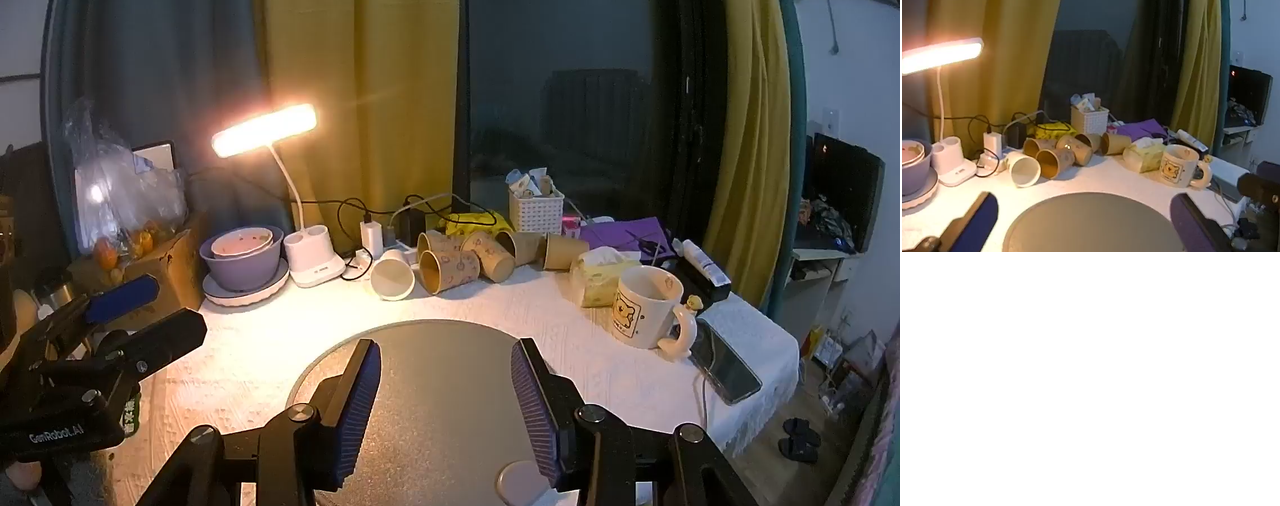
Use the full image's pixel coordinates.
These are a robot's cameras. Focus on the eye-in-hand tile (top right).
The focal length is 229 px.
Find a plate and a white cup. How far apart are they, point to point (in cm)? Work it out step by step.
Plate: at (904, 200), depth ≈ 32.6 cm
White cup: at (1025, 169), depth ≈ 49.9 cm
Offset across the image ≈ 21.9 cm
Depth offset = 49.9 - 32.6 = 17.3 cm
Straight-line distance = √(offset across the image² + depth offset²) = √(21.9² + 17.3²) = 27.9 cm
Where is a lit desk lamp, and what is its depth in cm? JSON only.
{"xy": [940, 54], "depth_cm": 29.9}
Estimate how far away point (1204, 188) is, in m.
0.531
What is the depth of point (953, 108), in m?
0.483
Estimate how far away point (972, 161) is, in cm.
55.8
